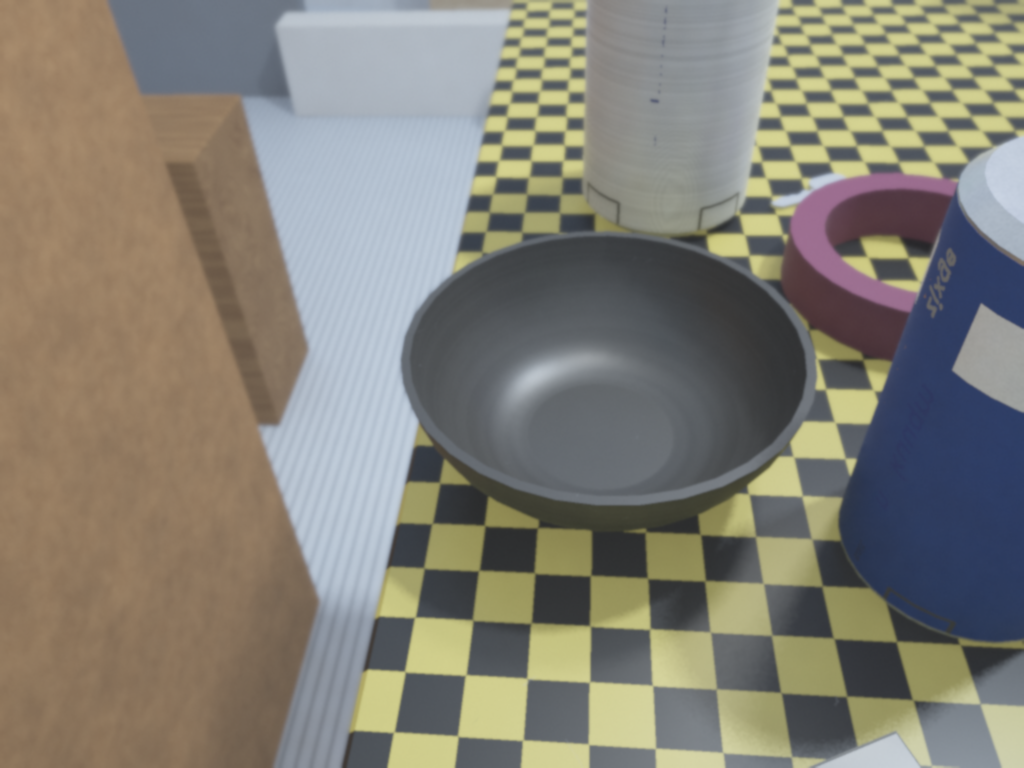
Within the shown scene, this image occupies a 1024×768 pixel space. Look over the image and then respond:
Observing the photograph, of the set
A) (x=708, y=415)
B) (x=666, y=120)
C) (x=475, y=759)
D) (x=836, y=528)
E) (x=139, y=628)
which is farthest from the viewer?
(x=139, y=628)

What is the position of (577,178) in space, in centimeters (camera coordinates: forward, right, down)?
(42.3, 3.3, -10.4)

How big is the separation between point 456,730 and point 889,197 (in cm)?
28.6

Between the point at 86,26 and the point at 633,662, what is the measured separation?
0.68 metres

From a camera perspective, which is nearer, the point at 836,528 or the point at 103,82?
the point at 836,528

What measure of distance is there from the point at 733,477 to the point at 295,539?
1.05 metres

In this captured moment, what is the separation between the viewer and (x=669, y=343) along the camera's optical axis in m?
0.31

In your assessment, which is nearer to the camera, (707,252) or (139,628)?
(707,252)

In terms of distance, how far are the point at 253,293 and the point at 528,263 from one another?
123.4 cm

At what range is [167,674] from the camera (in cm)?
82.4

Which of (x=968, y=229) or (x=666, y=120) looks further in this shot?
(x=666, y=120)

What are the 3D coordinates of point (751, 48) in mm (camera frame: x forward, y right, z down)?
(325, 93, -131)

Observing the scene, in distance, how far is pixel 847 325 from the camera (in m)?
0.32

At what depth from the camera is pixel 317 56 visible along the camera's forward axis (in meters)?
2.43

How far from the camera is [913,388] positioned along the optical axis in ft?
0.66

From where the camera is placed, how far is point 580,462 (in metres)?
0.28

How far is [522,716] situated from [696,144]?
0.24 m

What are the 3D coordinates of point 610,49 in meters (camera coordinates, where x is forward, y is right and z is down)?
(0.332, 0.039, -0.133)

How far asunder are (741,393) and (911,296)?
0.08m

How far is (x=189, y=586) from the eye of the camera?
866mm

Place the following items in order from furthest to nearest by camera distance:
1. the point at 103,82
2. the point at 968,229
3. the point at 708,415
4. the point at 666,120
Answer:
the point at 103,82
the point at 666,120
the point at 708,415
the point at 968,229

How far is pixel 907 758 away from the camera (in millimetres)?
171

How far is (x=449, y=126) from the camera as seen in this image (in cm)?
248.5
